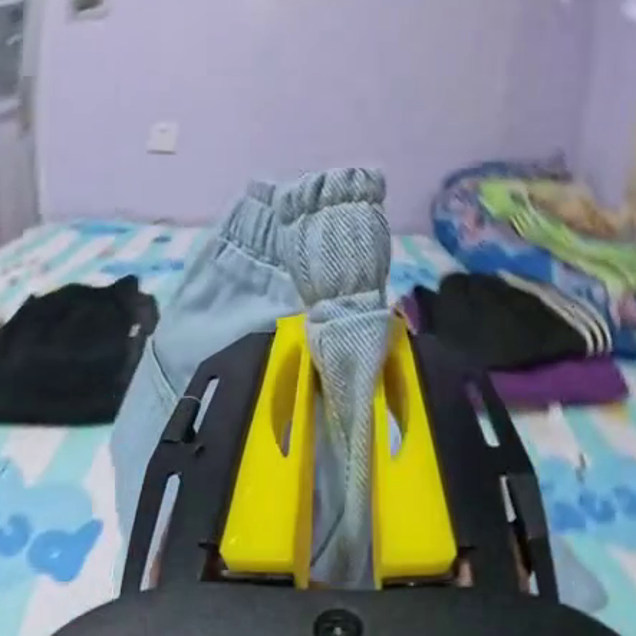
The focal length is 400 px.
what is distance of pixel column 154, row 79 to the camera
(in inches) 47.3 inches
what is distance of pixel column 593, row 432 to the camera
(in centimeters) 48.6 centimeters
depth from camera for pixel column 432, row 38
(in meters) 1.206 meters
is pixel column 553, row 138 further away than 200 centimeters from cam no
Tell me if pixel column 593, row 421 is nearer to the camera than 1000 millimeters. yes
